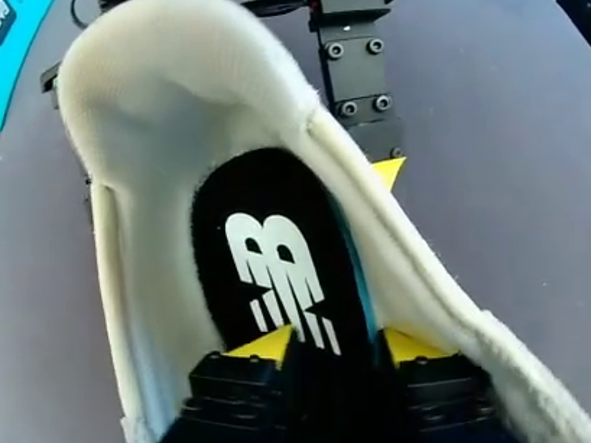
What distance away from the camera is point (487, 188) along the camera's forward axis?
0.153 m

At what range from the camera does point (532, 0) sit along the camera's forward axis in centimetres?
20.3

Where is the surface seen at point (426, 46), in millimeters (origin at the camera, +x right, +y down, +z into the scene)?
(90, -125, 177)

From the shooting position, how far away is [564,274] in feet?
0.455

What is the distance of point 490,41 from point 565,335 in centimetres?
23.5

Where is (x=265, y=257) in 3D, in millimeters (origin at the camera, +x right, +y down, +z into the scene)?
(-11, 12, 105)

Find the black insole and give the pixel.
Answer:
(278, 248)

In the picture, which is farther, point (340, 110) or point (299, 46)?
point (299, 46)

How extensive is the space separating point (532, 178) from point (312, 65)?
161mm

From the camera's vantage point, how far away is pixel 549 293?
5.39 inches

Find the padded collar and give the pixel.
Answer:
[168,74]

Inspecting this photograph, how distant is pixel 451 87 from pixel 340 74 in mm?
125

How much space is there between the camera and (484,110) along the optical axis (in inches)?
6.49

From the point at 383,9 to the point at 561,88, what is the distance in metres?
0.232

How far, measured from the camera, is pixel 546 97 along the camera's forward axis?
0.556 feet

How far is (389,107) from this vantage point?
94mm

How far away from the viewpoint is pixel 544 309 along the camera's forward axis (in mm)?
135

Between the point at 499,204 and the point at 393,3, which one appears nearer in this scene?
the point at 499,204

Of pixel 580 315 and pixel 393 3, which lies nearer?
pixel 580 315
